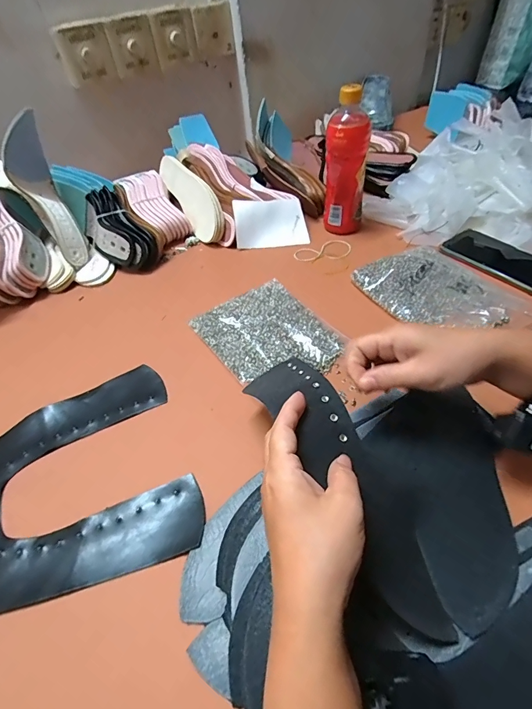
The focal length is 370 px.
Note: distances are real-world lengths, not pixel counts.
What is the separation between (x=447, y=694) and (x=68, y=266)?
2.239 feet

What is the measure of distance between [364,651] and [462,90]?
38.06 inches

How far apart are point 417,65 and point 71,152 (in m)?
0.897

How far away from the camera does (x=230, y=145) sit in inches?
38.44

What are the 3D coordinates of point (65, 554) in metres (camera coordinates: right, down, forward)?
(-0.173, 0.173, 0.321)

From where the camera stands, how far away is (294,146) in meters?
0.761

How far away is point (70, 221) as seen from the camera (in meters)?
0.615

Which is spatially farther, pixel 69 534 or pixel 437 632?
pixel 69 534

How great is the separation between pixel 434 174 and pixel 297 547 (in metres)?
0.675

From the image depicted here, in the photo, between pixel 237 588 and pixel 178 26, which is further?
pixel 178 26

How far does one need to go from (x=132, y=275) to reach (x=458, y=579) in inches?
22.37

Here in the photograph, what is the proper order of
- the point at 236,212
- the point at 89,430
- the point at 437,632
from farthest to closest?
the point at 236,212 → the point at 89,430 → the point at 437,632

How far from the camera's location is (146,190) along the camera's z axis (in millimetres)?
680

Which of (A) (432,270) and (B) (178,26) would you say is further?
(B) (178,26)

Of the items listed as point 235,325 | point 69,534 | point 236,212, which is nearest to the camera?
point 69,534

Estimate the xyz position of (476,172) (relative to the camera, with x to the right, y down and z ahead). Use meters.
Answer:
(0.345, -0.300, 0.609)

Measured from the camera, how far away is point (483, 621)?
25.5cm

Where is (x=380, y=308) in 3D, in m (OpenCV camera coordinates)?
(0.158, -0.063, 0.512)

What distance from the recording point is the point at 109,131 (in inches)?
29.60

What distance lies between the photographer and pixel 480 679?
0.237 m

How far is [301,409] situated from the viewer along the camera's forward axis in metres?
0.288

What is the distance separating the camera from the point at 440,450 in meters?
0.349

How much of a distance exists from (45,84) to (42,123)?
0.213ft
